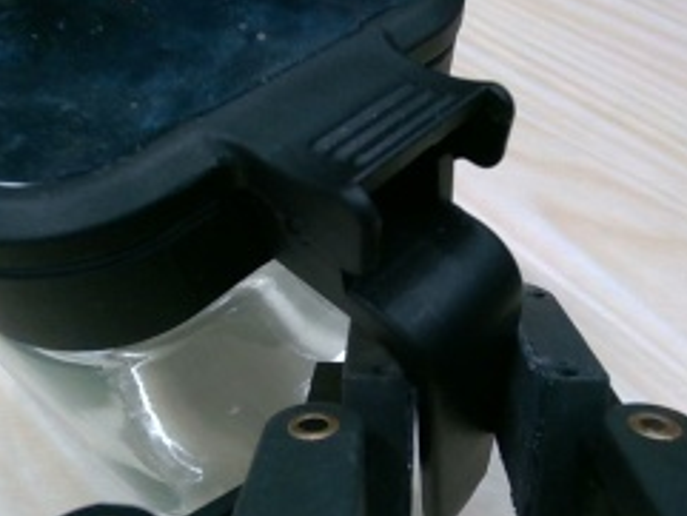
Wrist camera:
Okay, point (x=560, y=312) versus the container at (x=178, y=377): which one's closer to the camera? Point (x=560, y=312)
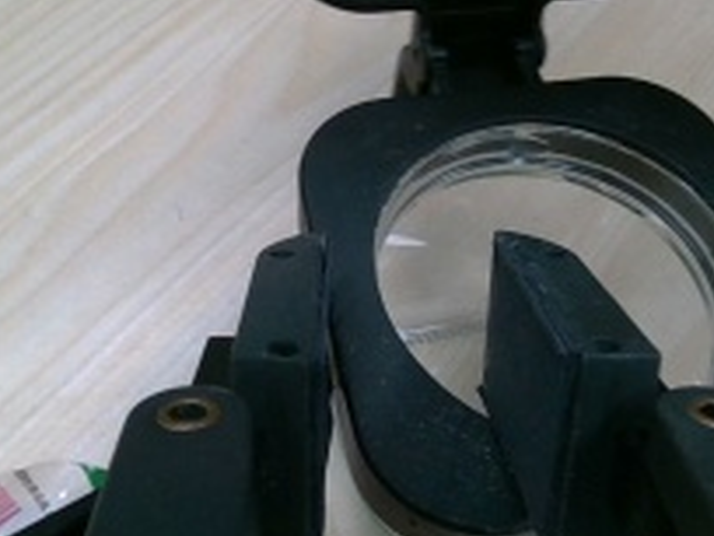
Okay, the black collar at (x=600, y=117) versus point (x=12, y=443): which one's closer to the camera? The black collar at (x=600, y=117)
